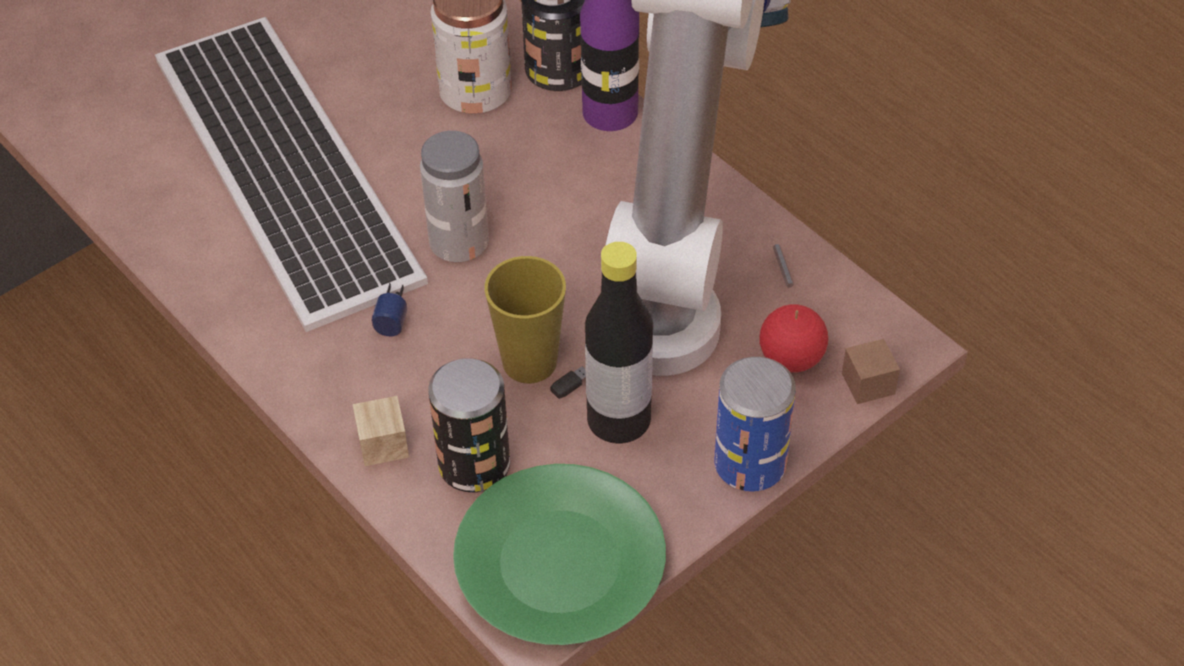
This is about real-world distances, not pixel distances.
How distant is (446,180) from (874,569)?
1.00 meters

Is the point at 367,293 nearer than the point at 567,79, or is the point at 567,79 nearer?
the point at 367,293

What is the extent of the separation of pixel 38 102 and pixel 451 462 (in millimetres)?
697

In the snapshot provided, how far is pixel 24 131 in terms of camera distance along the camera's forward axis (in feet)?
6.50

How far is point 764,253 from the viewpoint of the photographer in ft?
6.11

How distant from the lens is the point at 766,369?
1.62m

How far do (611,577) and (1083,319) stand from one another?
4.451ft

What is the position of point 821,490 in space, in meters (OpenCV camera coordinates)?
(0.317, 0.218, 2.569)

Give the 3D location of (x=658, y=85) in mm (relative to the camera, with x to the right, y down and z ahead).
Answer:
(57, -214, 1607)

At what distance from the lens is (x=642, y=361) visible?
1.63 m

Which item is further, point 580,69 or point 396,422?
point 580,69

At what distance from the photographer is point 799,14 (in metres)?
3.18

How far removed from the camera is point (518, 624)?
5.192 feet

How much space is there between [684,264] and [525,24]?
1.380ft

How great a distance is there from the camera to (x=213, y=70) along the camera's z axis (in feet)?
6.62

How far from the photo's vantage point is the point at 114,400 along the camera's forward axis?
2.68 metres

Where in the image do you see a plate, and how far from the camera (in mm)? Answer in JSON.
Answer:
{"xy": [559, 554], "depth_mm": 1639}

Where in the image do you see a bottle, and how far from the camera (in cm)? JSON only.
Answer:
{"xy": [618, 352], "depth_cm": 161.1}
